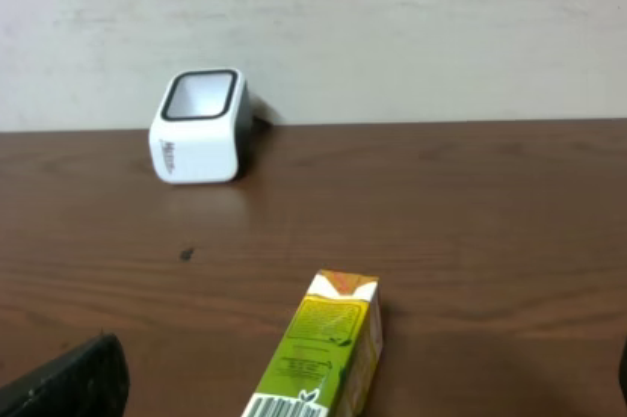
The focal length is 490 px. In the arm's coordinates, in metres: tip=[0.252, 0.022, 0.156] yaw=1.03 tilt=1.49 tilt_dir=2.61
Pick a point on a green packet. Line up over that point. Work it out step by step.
Green packet: pixel (304, 407)
Spot straight below the gripper: below the picture
Offset right in the picture: about -0.035 m
Offset up in the picture: about 0.071 m
Picture right, in the arm's axes = (cos(yaw), sin(yaw)) = (cos(1.03), sin(1.03)) = (0.515, 0.857)
Picture up, in the arm's axes = (-sin(yaw), cos(yaw)) = (-0.857, 0.515)
Move = offset right * picture right + offset up * picture up = -0.035 * (0.515, 0.857) + 0.071 * (-0.857, 0.515) = (-0.079, 0.007) m
Target = tip + move = (0.252, 0.022) + (-0.079, 0.007) = (0.173, 0.029) m
Length of the move = sqrt((-0.079)^2 + 0.007^2) = 0.079 m
Lined up before the move (within 0.02 m)? 0.079 >= 0.02, so no
